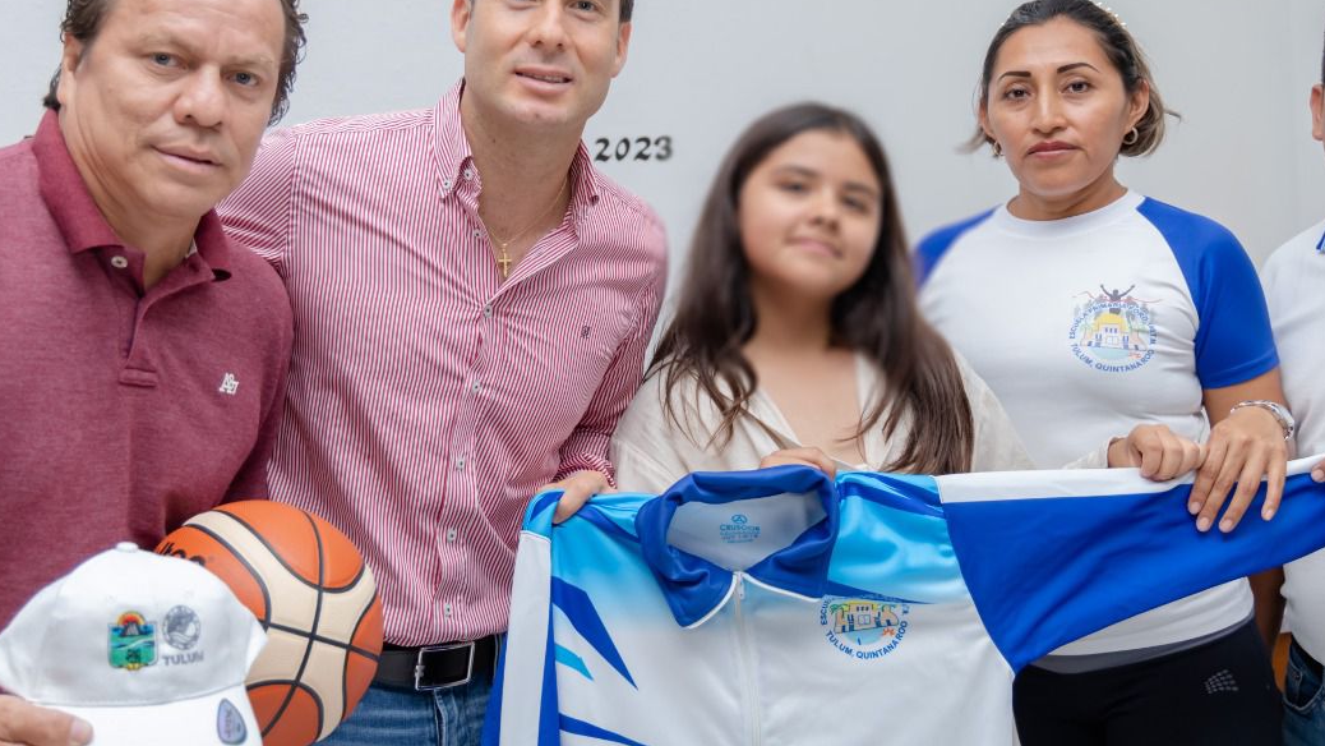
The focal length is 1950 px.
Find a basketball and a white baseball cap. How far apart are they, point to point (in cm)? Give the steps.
Basketball: pixel (291, 613), depth: about 182.0 cm
White baseball cap: pixel (138, 666), depth: about 158.9 cm
Difference in the image plane: about 7.9 cm
Depth difference = 182.0 - 158.9 = 23.1 cm
Total distance = sqrt(difference in the image plane^2 + depth difference^2) = sqrt(7.9^2 + 23.1^2) = 24.4 cm
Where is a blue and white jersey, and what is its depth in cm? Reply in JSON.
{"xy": [812, 705], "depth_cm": 197.5}
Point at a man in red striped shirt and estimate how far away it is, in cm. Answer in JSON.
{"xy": [441, 413], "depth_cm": 209.9}
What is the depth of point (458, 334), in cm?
210.5
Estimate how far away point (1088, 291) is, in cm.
213.0
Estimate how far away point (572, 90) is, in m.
2.012
